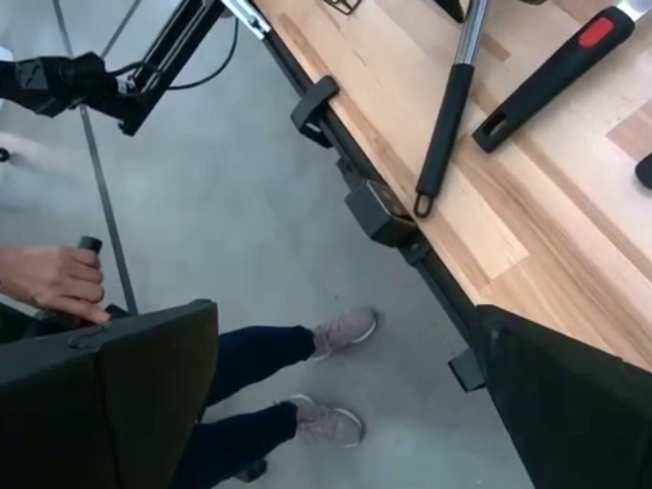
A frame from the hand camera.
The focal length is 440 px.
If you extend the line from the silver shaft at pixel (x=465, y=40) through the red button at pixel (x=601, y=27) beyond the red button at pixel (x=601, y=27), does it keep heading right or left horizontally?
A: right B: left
A
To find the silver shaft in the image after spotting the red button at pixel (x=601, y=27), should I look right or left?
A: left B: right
A
